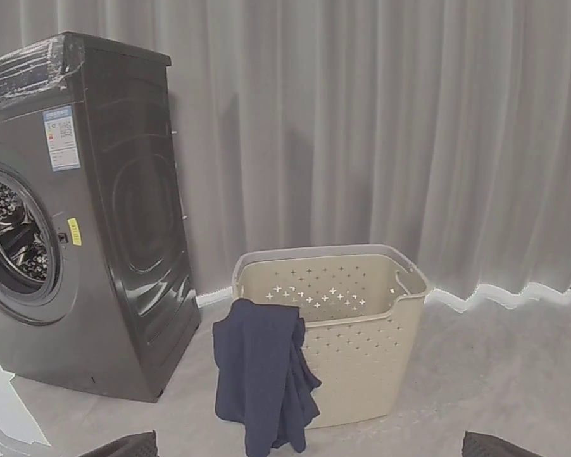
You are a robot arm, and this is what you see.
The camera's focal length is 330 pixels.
what is distance of pixel (507, 252) to the camera
Tell me briefly. Looking through the camera, pixel (507, 252) is about 43.4 inches away.
what is distance of pixel (218, 314) to the camera
Tell me briefly. Looking through the camera, pixel (218, 314) is about 44.6 inches away.
what is distance of pixel (544, 136) to the camera
Tell me briefly. Looking through the camera, pixel (544, 136) is about 36.3 inches away.
what is distance of pixel (380, 194) to the camera
Tell me briefly. Looking through the camera, pixel (380, 194) is about 40.2 inches away.
what is distance of pixel (64, 59) to the camera
Tell me briefly. Looking through the camera, pixel (64, 59) is about 18.4 inches away.
